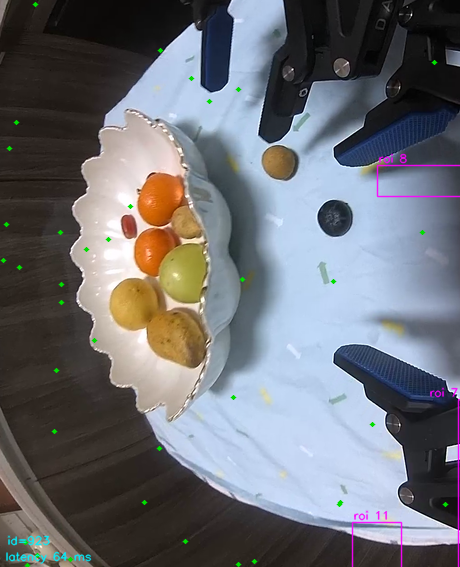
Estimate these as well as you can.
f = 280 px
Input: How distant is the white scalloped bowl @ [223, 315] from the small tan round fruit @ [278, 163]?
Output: 10.0 centimeters
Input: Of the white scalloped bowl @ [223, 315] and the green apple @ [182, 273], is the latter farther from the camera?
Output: yes
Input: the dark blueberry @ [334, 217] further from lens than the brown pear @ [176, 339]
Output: no
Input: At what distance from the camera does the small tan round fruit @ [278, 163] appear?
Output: It's roughly 16.1 centimeters from the lens.
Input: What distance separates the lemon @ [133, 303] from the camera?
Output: I'd say 26.6 centimeters.
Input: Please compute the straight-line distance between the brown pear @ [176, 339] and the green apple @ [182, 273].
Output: It's about 6.2 centimeters.
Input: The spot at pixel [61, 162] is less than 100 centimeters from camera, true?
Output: yes
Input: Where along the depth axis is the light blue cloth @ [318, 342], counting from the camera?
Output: 17.7 centimeters or so.
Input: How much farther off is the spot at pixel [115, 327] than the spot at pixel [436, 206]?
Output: It's 21.9 centimeters deeper.
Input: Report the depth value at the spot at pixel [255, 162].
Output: The spot at pixel [255, 162] sits about 18.9 centimeters away.
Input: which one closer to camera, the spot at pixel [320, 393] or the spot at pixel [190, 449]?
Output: The spot at pixel [320, 393], it seems.
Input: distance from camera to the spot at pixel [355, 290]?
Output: Somewhere near 15.4 centimeters.
